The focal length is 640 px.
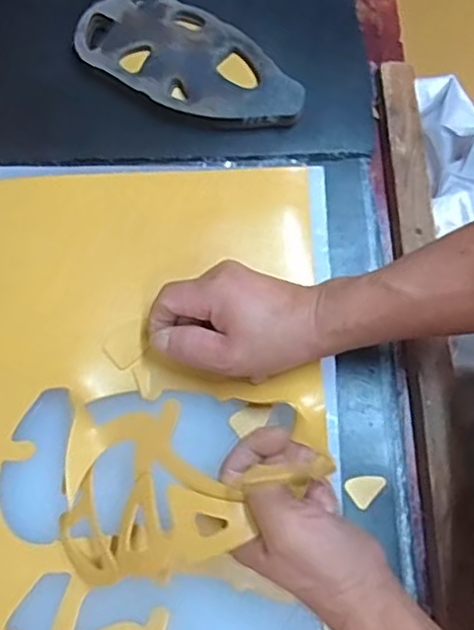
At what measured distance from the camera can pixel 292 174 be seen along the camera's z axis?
550 mm

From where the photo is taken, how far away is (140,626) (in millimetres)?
469

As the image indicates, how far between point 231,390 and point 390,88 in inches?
12.79

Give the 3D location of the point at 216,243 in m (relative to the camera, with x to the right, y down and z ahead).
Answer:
(-0.017, -0.062, 0.534)

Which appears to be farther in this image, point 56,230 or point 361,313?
point 56,230

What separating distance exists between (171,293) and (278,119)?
8.53 inches

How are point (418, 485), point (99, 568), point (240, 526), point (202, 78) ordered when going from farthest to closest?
point (202, 78) > point (418, 485) > point (99, 568) > point (240, 526)

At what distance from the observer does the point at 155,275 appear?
1.752 feet

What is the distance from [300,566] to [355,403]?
17.7 cm

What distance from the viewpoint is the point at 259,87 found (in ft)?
1.900

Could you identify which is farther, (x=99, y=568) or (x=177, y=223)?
(x=177, y=223)

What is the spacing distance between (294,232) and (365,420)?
166mm

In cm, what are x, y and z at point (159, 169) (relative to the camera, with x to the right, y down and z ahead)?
(-6.9, -13.2, 55.9)

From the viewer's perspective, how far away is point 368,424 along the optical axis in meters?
0.530

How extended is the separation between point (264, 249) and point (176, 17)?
258 millimetres

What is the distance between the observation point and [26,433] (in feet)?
1.602

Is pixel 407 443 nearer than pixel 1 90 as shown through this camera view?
Yes

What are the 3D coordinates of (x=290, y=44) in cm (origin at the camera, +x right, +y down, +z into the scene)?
(5.4, -27.3, 61.4)

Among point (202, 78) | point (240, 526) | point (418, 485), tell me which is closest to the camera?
point (240, 526)

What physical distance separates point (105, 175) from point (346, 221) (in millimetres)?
219

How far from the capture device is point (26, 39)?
23.93 inches

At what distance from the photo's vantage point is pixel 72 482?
1.494 feet

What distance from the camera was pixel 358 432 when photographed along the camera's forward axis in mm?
528
